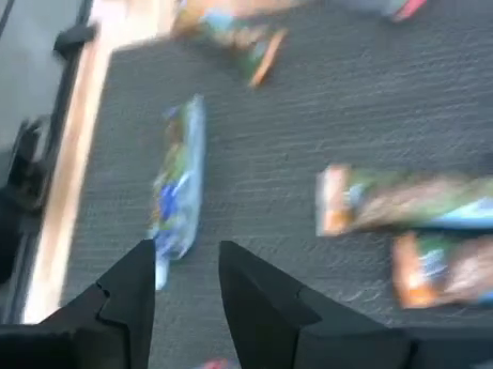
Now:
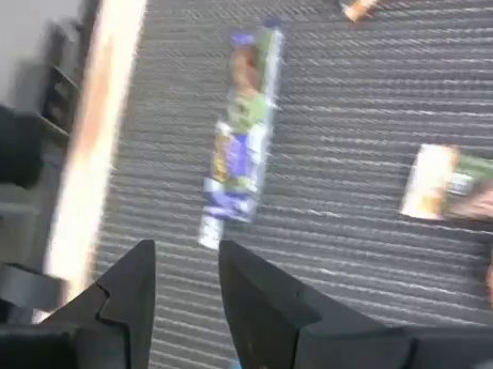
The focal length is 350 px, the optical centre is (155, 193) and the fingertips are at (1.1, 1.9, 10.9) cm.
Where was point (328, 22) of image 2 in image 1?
[235, 94]
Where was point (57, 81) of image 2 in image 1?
[26, 162]
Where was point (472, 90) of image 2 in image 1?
[354, 119]
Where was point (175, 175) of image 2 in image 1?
[124, 231]
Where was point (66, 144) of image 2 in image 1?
[39, 216]
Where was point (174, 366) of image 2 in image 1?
out of view
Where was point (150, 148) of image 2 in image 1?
[103, 210]
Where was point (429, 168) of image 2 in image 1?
[327, 188]
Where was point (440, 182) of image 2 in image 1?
[340, 197]
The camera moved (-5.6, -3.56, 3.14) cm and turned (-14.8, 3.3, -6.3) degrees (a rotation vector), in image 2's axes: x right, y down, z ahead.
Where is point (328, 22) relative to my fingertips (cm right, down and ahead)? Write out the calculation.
Same point in image 1: (235, 94)
Lens distortion: small
With the camera's turn undone = (235, 94) rotated by (14.8, -3.3, 6.3) degrees = (238, -2)
Parallax in x = 238 - 328 = -90 px
Pixels from centre = 238 - 155 = 83 px
Depth = (focal length * move right - pixels from centre * move ahead) / parallax = (350 * (-5.6) - 83 * 3.14) / (-90) = (-1960 - 260.62) / (-90) = -2220.62 / (-90) = 24.7 cm
Right of the camera ≈ 12.4 cm
Down from the camera ≈ -12.2 cm
Offset = (right, down, depth) - fingertips = (12.4, -12.2, 24.7) - (1.1, 1.9, 10.9) = (11.3, -14.1, 13.8) cm
Between the fingers? no
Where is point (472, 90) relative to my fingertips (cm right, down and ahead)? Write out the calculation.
Same point in image 1: (354, 119)
Lens distortion: small
With the camera's turn undone = (354, 119) rotated by (14.8, -3.3, 6.3) degrees = (356, 45)
Parallax in x = 356 - 472 = -116 px
Pixels from centre = 356 - 155 = 201 px
Depth = (focal length * move right - pixels from centre * move ahead) / parallax = (350 * (-5.6) - 201 * 3.14) / (-116) = (-1960 - 631.14) / (-116) = -2591.14 / (-116) = 22.3 cm
Right of the camera ≈ 20.4 cm
Down from the camera ≈ -6.7 cm
Offset = (right, down, depth) - fingertips = (20.4, -6.7, 22.3) - (1.1, 1.9, 10.9) = (19.3, -8.6, 11.4) cm
Between the fingers? no
